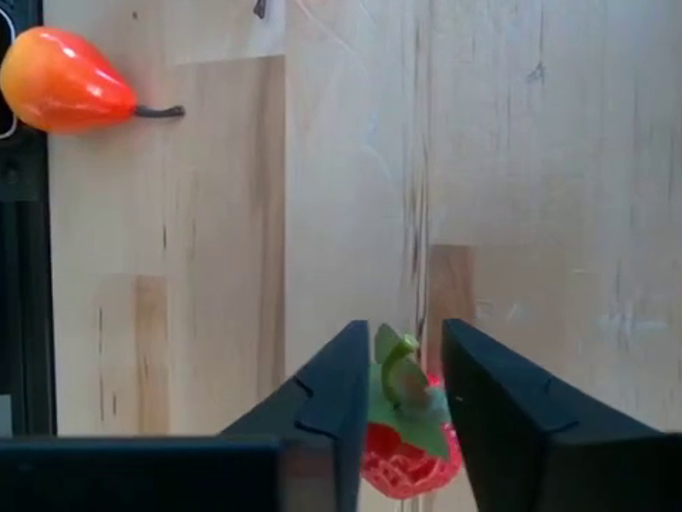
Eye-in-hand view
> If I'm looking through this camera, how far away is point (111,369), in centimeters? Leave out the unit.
16.6
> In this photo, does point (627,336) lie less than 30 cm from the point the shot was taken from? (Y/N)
Y
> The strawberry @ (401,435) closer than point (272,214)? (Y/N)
Y
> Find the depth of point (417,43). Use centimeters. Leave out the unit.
12.6
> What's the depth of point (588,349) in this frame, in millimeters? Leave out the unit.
114
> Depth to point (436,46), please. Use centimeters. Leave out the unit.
12.4
